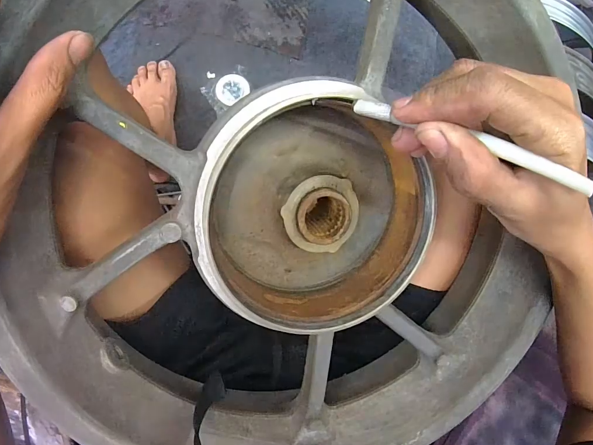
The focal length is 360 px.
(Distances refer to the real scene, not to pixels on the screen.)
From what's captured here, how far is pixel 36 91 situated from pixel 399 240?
238 millimetres

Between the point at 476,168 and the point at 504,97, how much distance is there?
0.102 ft

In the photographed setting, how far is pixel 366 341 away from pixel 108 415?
0.237 m

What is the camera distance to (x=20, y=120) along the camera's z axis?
91 mm

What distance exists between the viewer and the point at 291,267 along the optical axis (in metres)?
0.253

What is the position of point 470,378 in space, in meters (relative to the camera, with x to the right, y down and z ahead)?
(0.143, 0.116, 0.239)

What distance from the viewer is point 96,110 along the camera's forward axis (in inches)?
5.90

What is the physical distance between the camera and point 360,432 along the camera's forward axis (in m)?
0.242

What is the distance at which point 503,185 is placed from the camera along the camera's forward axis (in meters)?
0.133

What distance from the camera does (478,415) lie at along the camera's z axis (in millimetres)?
856

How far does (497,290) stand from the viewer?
9.87 inches

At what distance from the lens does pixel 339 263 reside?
0.860ft

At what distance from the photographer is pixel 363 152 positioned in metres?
0.239

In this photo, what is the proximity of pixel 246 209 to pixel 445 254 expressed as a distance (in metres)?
0.189

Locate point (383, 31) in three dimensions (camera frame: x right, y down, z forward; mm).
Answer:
(57, -112, 188)

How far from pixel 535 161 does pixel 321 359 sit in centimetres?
19.4

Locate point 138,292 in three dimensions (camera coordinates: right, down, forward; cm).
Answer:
(-12.0, 5.4, 25.4)
